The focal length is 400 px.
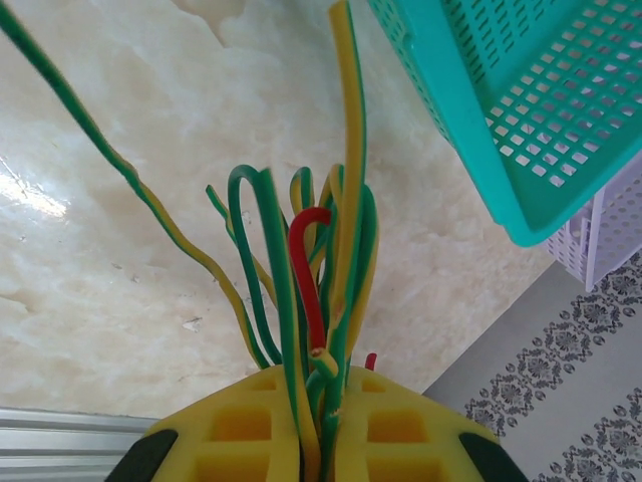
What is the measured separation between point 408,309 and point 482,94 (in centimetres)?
24.1

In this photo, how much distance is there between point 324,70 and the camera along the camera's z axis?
0.767 feet

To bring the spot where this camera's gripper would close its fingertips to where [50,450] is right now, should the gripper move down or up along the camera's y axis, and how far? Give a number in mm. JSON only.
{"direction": "down", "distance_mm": 122}

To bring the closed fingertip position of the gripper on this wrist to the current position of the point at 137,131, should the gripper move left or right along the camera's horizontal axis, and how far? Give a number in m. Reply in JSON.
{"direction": "left", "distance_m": 0.092}

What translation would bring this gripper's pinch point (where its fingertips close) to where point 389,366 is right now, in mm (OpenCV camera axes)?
(96, 122, 414)

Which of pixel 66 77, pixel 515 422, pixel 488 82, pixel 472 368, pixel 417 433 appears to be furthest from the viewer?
pixel 472 368

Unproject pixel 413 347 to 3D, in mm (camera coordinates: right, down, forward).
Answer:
(130, 135, 515)

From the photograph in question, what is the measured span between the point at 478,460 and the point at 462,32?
28.1 centimetres

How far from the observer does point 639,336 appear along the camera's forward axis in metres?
0.560

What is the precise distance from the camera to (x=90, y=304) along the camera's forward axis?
0.805 ft

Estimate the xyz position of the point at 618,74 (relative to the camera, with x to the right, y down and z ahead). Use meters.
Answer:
(0.208, -0.116, 0.267)

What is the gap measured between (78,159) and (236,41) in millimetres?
99

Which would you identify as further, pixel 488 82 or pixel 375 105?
pixel 488 82

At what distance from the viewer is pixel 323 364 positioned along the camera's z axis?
67 millimetres

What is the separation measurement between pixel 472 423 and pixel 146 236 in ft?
0.712

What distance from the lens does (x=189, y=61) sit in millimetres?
196

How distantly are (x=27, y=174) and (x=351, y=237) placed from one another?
7.54 inches

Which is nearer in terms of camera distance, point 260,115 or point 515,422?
point 260,115

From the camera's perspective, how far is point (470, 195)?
382 millimetres

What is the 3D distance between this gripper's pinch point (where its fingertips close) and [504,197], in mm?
168

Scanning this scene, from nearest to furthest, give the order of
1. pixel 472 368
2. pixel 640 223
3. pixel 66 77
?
pixel 66 77
pixel 640 223
pixel 472 368

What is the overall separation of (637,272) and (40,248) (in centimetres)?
74.2

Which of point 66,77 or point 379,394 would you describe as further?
point 66,77

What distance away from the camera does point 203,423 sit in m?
0.068

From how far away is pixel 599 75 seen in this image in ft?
0.898

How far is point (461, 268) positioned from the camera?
457 millimetres

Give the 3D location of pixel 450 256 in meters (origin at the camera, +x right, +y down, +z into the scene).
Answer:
(0.149, 0.013, 0.429)
